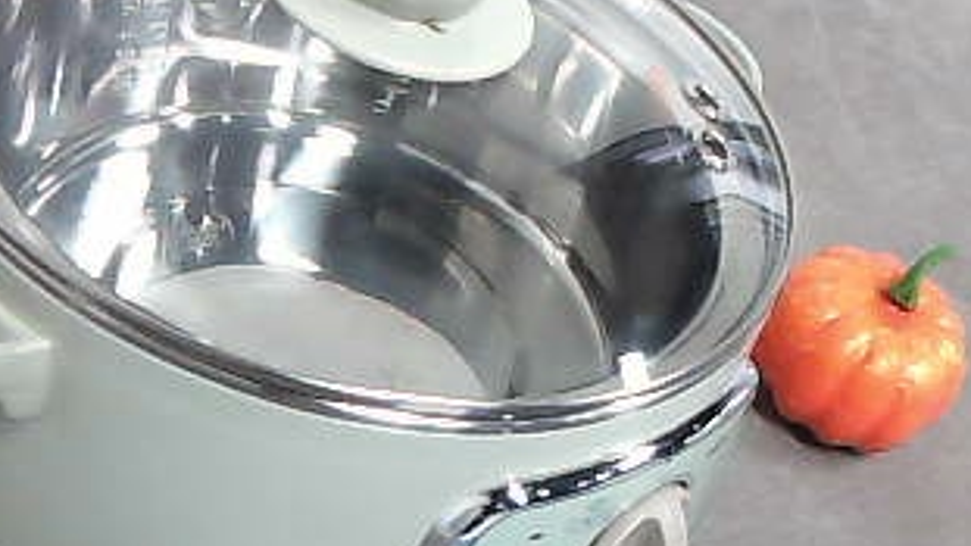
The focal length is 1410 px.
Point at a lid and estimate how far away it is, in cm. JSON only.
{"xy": [313, 113], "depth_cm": 47.8}
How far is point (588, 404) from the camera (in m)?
0.34
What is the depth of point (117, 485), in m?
0.33
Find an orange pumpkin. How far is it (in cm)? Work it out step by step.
Position in the image: (863, 363)
Edges: (860, 251), (860, 447)
Size in pixels = 447 − 251 = 196 px
Actual size ≈ 7.8 cm
Distance from the camera = focal length × actual size ÷ size in pixels = 1410 × 7.8 ÷ 196 = 56.1 cm
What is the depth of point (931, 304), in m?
0.55
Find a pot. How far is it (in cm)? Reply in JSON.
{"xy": [335, 229], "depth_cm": 50.6}
